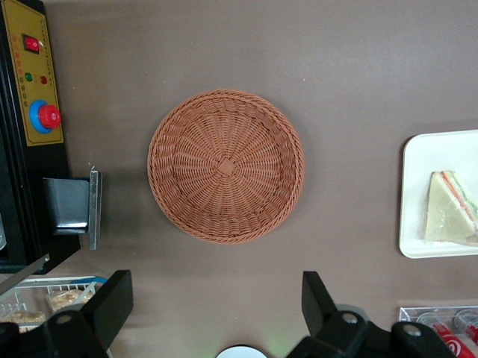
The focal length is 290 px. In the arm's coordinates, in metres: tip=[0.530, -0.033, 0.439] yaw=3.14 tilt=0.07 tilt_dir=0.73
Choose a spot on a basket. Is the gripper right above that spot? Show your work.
Basket: pixel (225, 165)
Where the gripper would land: (244, 164)
Offset right in the picture ≈ -0.036 m
Offset up in the picture ≈ -0.003 m
Picture right, in the arm's axes = (cos(yaw), sin(yaw)) = (cos(3.14), sin(3.14)) = (-1.000, 0.002)
Picture up, in the arm's axes = (-sin(yaw), cos(yaw)) = (-0.002, -1.000)
Move = offset right × picture right + offset up × picture up = -0.036 × (-1.000, 0.002) + (-0.003) × (-0.002, -1.000) = (0.036, 0.003) m
Target = tip + move = (0.530, -0.033) + (0.036, 0.003) = (0.566, -0.030) m
Distance to move = √(0.036² + 0.003²) = 0.036 m
Lined up (within 0.02 m)? 0.036 ≥ 0.02, so no
